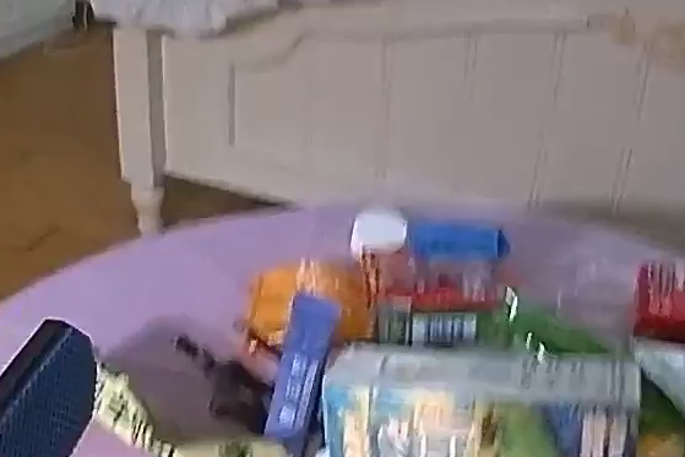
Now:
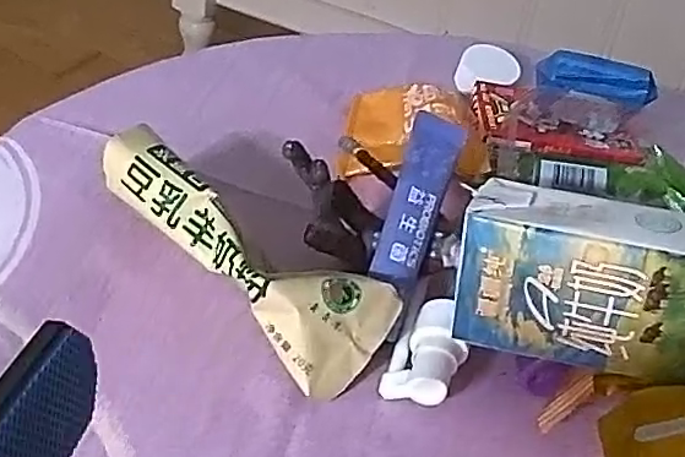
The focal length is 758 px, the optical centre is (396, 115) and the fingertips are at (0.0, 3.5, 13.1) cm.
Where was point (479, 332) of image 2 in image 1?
out of view
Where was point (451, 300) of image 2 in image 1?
[328, 453]
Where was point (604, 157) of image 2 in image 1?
[478, 305]
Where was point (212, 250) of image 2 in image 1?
[129, 426]
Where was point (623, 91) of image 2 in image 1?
[474, 252]
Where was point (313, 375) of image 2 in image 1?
out of view
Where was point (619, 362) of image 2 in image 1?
out of view
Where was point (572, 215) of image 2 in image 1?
[415, 373]
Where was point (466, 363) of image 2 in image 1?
out of view
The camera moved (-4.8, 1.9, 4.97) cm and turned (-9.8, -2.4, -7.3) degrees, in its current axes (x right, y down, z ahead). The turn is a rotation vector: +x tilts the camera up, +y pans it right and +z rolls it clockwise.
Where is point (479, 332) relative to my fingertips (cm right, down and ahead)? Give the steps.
In image 1: out of view, so can't triangulate
Depth by eye: about 25.0 cm
Right of the camera: about 2.8 cm
Down from the camera: about 7.4 cm
From the fingertips = (right, down, depth) - fingertips = (2.8, 7.4, 25.0) - (0.0, 3.5, 13.1) = (2.8, 3.9, 11.9) cm
Between the fingers? no
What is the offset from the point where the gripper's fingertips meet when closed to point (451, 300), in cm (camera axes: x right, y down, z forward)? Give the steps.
In image 1: (328, 453)
Lens distortion: too large to triangulate
Depth by eye: about 27.9 cm
Right of the camera: about 2.1 cm
Down from the camera: about 7.0 cm
From the fingertips = (right, down, depth) - fingertips = (2.1, 7.0, 27.9) - (0.0, 3.5, 13.1) = (2.1, 3.5, 14.8) cm
Between the fingers? no
